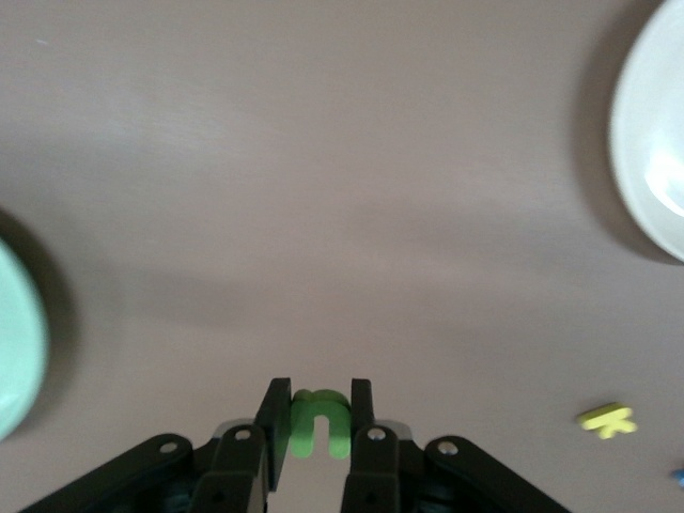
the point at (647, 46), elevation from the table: 2.0 centimetres
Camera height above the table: 28.6 centimetres
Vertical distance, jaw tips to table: 13.6 centimetres
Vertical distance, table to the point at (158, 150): 0.0 centimetres
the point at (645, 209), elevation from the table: 2.0 centimetres
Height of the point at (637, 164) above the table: 1.7 centimetres
